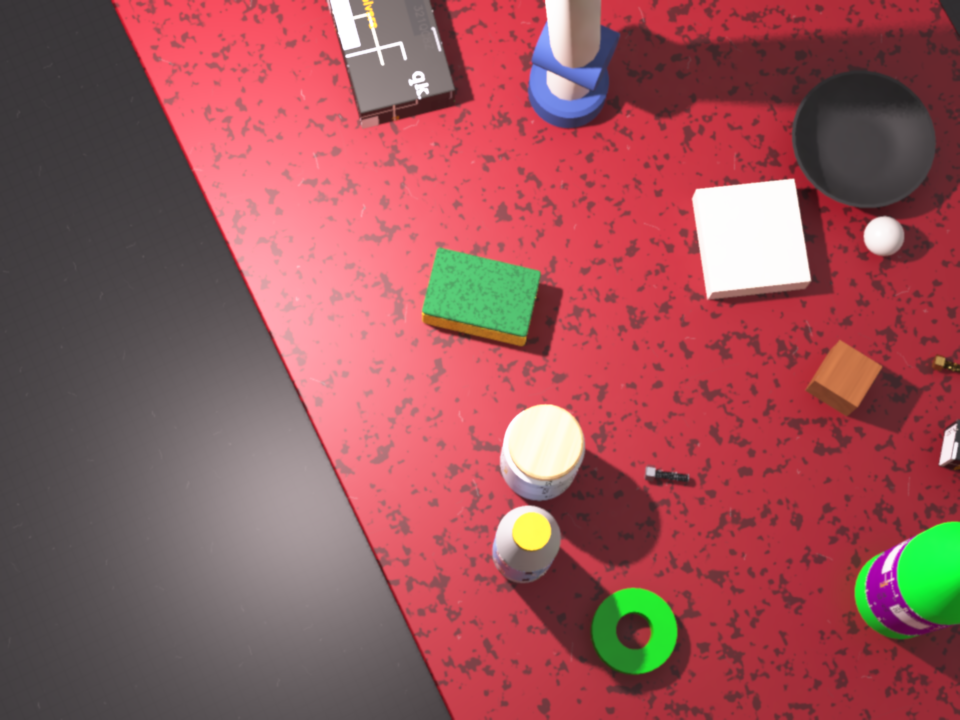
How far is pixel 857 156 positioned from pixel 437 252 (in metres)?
0.396

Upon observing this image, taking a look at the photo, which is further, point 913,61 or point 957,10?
point 957,10

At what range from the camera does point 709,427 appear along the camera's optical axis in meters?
1.657

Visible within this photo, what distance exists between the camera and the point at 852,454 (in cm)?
165.5

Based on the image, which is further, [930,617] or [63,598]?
[63,598]

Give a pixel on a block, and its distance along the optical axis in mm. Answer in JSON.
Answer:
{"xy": [843, 378], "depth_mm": 1626}

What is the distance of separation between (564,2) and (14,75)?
4.105ft

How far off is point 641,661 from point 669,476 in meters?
0.162

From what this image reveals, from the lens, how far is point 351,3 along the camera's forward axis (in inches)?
66.48

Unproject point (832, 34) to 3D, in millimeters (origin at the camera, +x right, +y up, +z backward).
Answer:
(325, 300, -1740)

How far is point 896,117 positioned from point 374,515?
593 mm

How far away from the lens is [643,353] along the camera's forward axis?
5.478 feet

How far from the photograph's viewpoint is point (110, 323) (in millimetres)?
2349

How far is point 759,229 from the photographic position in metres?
1.668

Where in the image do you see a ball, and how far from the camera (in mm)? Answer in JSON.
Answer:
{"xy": [884, 236], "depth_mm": 1664}

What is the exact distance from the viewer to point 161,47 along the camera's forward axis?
1.720 m

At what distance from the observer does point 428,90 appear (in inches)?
65.85

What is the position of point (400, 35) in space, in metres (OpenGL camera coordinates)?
(-0.071, 0.289, -1.683)
